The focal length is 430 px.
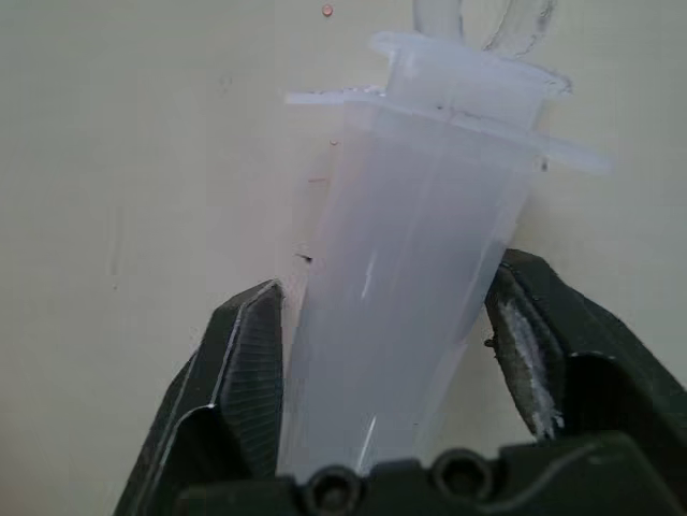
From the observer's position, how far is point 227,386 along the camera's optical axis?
66mm

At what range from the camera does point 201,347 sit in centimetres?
7.3

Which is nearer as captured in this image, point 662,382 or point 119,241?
point 662,382

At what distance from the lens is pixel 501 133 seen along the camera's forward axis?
7.6 centimetres

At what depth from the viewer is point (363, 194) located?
81mm

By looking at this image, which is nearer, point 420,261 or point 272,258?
point 420,261

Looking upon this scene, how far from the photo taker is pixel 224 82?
0.365 ft

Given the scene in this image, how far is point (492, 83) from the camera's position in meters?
0.075

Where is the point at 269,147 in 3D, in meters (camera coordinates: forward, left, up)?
(0.112, 0.018, 0.029)

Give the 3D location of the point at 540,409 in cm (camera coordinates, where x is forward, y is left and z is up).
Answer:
(6.7, -3.2, -2.4)

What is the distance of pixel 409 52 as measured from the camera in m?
0.078

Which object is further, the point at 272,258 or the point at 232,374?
the point at 272,258

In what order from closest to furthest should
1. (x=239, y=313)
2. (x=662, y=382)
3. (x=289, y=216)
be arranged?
(x=662, y=382), (x=239, y=313), (x=289, y=216)

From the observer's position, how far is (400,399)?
90mm

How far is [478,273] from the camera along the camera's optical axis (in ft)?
0.266

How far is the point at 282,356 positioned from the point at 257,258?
0.102ft

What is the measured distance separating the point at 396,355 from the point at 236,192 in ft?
0.202

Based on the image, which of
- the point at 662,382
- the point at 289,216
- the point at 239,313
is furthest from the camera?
the point at 289,216

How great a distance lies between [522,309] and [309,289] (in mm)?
42

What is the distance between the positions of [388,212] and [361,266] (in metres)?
0.012

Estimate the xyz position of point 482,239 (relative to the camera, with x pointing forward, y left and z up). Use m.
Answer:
(0.079, -0.027, 0.003)

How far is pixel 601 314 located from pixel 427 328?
3.0cm
